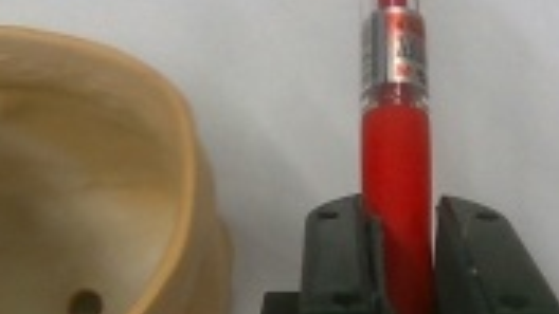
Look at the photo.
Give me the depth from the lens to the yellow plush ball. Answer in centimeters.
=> Not visible.
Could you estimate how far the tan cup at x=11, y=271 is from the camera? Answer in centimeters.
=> 19 centimeters.
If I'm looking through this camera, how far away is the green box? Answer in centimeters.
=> Can't see any green box.
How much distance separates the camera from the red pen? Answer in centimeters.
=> 9 centimeters.
